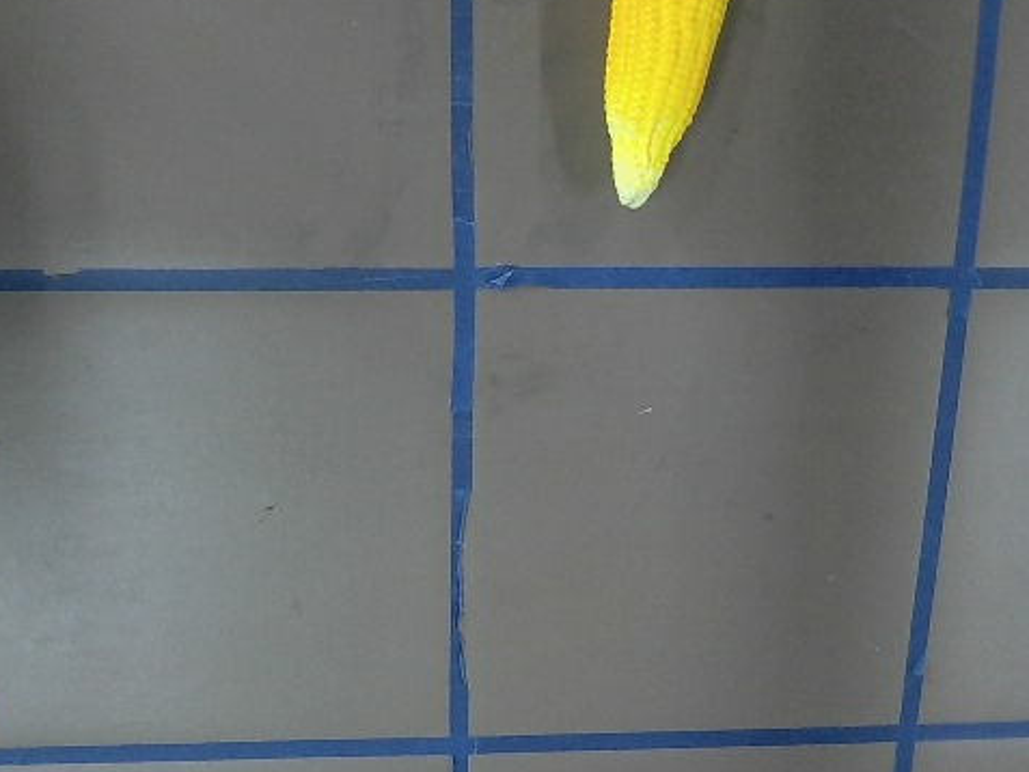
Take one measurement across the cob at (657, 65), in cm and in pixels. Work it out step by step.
True span ≈ 4.2 cm
Opposite edges: (607, 57), (707, 74)
Apparent span = √((707 - 607)² + (74 - 57)²) = 101 px
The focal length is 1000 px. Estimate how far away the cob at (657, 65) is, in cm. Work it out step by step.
Distance = focal length × true span / apparent span = 1000 × 4.2 / 101 = 41.6 cm
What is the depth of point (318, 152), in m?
0.45
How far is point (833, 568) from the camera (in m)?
0.51
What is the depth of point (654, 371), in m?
0.48
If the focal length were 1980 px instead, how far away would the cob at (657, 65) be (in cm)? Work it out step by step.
Distance = focal length × true span / apparent span = 1980 × 4.2 / 101 = 82.3 cm
